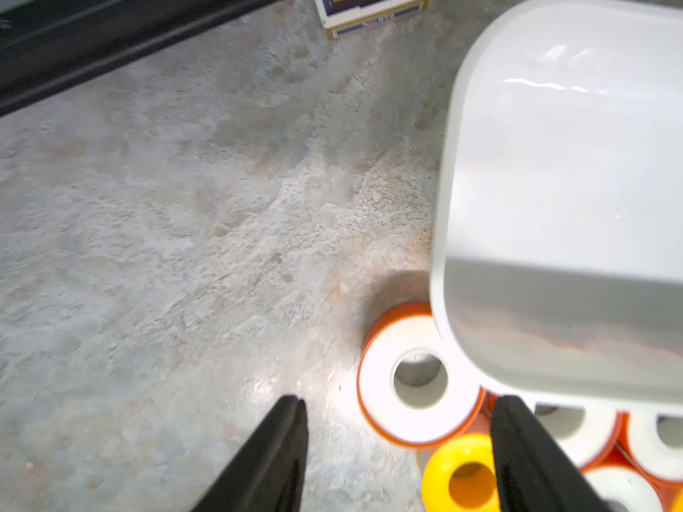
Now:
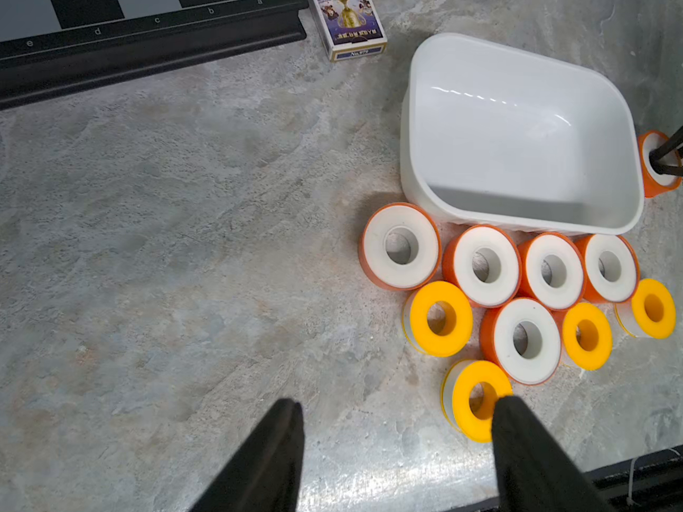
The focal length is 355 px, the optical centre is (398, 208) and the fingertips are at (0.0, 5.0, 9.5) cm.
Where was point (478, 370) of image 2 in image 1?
out of view
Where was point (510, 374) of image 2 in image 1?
out of view
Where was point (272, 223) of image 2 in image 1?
[239, 319]
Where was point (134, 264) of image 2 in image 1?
[71, 372]
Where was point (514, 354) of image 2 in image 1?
out of view
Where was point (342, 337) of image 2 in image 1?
[333, 471]
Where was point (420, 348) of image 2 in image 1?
out of view
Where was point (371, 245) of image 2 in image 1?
[372, 382]
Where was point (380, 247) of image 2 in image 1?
[385, 383]
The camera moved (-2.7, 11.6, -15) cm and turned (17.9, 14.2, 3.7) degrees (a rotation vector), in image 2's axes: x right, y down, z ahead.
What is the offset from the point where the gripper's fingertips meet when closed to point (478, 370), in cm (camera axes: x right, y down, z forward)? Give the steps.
Match in image 1: out of view, so can't triangulate
Estimated depth ≈ 30.4 cm
Right of the camera ≈ 6.9 cm
Down from the camera ≈ 13.0 cm
From the fingertips = (right, down, depth) - fingertips = (6.9, 13.0, 30.4) - (0.0, 5.0, 9.5) = (6.9, 8.0, 20.9) cm
If I closed now, would that point be between the fingertips? no
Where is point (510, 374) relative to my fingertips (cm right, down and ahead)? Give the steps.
Match in image 1: out of view, so can't triangulate
Estimated depth ≈ 30.8 cm
Right of the camera ≈ 9.7 cm
Down from the camera ≈ 13.5 cm
From the fingertips = (right, down, depth) - fingertips = (9.7, 13.5, 30.8) - (0.0, 5.0, 9.5) = (9.7, 8.5, 21.3) cm
If I closed now, would that point be between the fingertips? no
